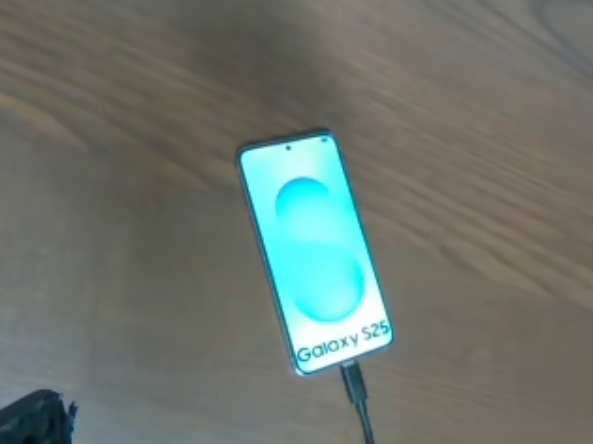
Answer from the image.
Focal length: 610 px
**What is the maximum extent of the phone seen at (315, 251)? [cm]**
14.6 centimeters.

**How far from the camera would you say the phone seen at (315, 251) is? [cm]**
38.8 centimeters.

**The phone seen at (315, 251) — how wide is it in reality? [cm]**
6.8 centimeters.

